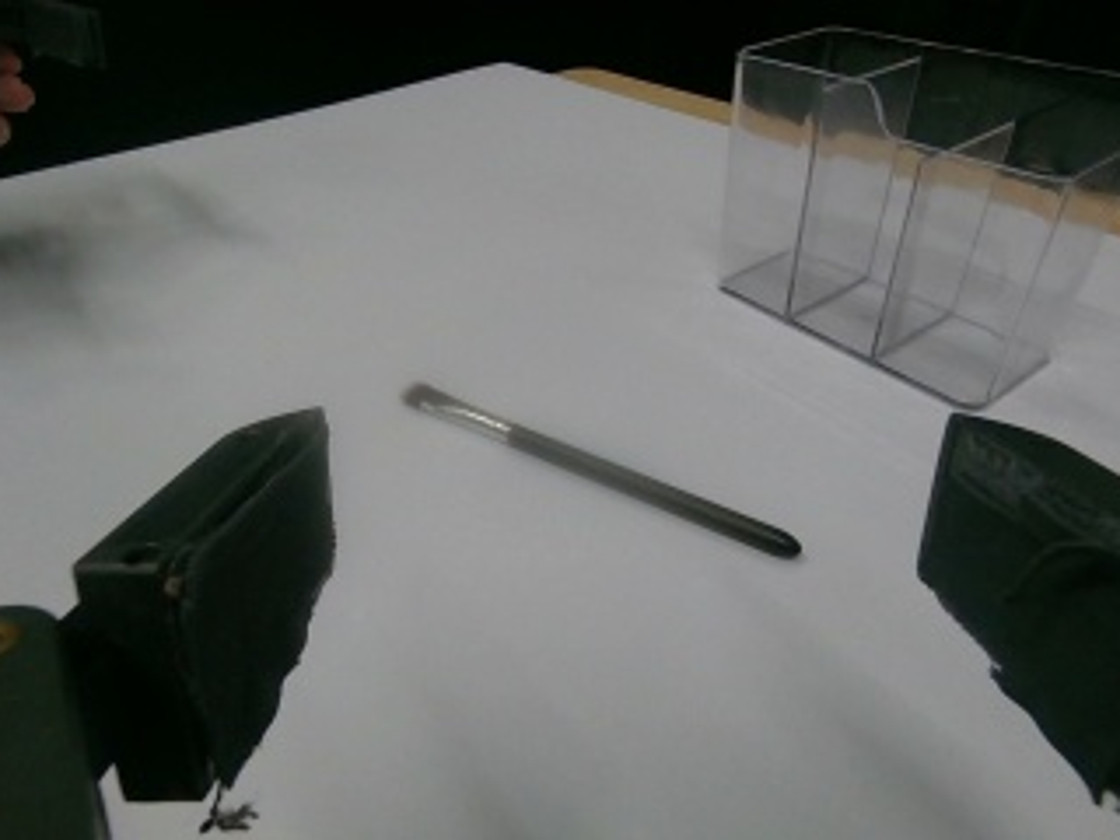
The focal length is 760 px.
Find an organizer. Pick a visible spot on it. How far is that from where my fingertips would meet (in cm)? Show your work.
Where the fingertips would meet: pixel (611, 463), depth ≈ 11.2 cm
Organizer: pixel (932, 162), depth ≈ 24.2 cm
Forward = object depth - fingertip depth = 24.2 - 11.2 = 13.0 cm
Right of the fingertips ≈ 11.3 cm
Down from the fingertips ≈ -8.8 cm
Total distance = √(forward² + right² + down²) = √(13.0² + 11.3² + (-8.8)²) = 19.3 cm
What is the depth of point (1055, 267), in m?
0.24
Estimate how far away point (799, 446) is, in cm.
26.1
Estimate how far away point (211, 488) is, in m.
0.07
